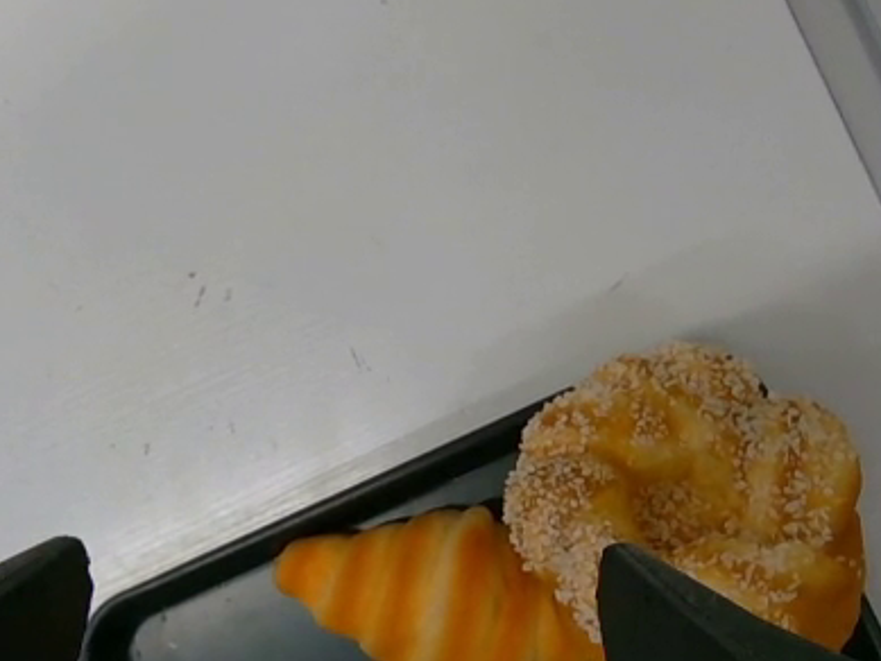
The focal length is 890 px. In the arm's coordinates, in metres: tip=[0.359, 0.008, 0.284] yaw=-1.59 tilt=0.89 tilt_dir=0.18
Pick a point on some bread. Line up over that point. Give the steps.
Bread: pixel (431, 589)
Where the gripper would land: (503, 489)
Offset right in the picture ≈ -0.025 m
Offset up in the picture ≈ -0.039 m
Picture right, in the arm's axes = (cos(yaw), sin(yaw)) = (cos(-1.59), sin(-1.59)) = (-0.019, -1.000)
Picture up, in the arm's axes = (-sin(yaw), cos(yaw)) = (1.000, -0.019)
Move = offset right × picture right + offset up × picture up = -0.025 × (-0.019, -1.000) + (-0.039) × (1.000, -0.019) = (-0.039, 0.026) m
New position = tip + move = (0.359, 0.008) + (-0.039, 0.026) = (0.320, 0.034) m
Distance to move = √((-0.039)² + 0.026²) = 0.047 m
Lined up before moving (within 0.02 m)? 0.047 ≥ 0.02, so no
